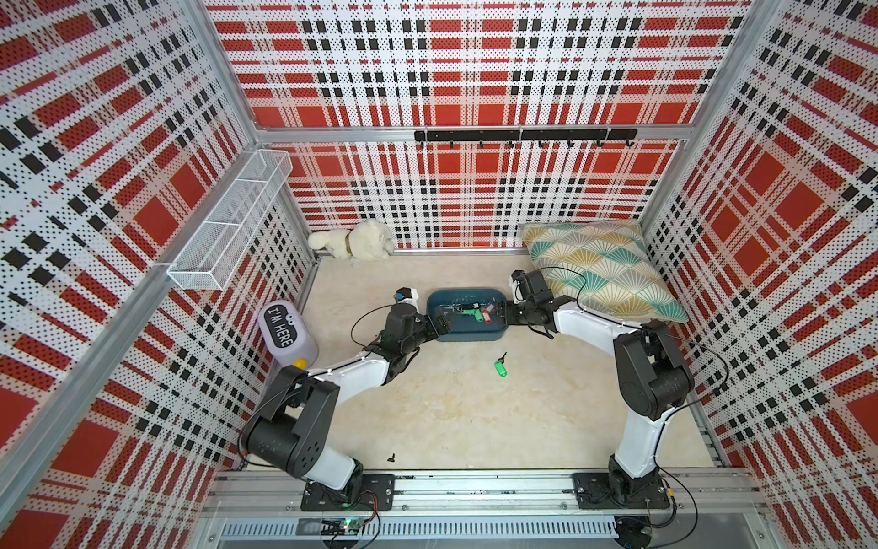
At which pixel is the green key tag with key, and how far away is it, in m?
(499, 364), 0.954 m
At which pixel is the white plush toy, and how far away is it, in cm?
(369, 240), 114.1 cm
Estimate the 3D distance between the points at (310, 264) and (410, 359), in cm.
69.1
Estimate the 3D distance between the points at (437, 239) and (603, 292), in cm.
61.9
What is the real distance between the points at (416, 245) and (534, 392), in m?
0.690
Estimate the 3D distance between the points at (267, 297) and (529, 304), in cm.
76.4
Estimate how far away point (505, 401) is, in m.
0.889
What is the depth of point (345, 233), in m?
1.171
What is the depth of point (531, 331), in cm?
85.7
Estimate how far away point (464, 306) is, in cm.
105.8
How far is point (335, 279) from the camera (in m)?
1.175
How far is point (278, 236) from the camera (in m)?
1.065
